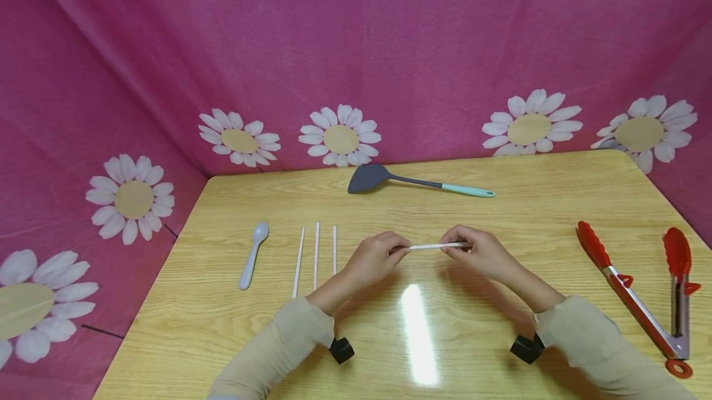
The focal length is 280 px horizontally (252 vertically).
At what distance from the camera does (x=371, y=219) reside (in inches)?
23.04

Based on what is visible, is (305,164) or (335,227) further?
(305,164)

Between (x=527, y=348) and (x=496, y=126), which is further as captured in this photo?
(x=496, y=126)

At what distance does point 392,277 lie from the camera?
1.634ft

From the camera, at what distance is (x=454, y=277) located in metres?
0.484

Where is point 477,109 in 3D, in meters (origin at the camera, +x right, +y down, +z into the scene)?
(0.256, -0.206, 0.565)

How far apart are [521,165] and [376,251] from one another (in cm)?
44.2

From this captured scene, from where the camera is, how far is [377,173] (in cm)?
65.1

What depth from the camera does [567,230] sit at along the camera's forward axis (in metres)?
0.506

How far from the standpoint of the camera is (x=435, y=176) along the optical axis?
2.074 ft

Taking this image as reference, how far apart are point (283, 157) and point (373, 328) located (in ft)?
1.499

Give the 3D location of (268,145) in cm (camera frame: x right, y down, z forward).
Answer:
(-18.9, -13.9, 63.5)

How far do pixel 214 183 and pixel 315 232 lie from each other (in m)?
0.344

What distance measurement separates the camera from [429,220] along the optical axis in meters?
0.559

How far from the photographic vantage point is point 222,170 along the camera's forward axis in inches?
28.74

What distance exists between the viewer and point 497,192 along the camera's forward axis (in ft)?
1.897

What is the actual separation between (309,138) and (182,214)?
353 mm

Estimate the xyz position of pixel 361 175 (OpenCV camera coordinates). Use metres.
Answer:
(0.023, -0.067, 0.663)

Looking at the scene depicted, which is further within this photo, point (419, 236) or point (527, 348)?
point (419, 236)

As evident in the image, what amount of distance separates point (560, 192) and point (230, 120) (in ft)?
2.244

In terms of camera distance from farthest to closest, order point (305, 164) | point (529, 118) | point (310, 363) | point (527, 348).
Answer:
point (305, 164)
point (529, 118)
point (310, 363)
point (527, 348)

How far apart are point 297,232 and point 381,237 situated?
0.244 metres

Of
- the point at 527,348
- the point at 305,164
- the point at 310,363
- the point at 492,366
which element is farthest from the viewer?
the point at 305,164
